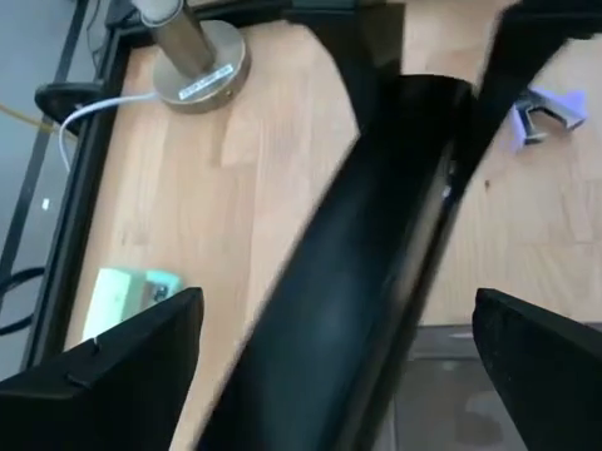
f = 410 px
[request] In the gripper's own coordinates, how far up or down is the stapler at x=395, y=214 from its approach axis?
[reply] up by 21 mm
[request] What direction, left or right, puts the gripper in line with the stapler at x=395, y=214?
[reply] right
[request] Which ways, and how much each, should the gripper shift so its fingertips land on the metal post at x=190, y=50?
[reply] left by 104 mm / up by 82 mm / forward by 287 mm
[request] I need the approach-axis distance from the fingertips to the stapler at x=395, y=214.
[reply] 10 mm
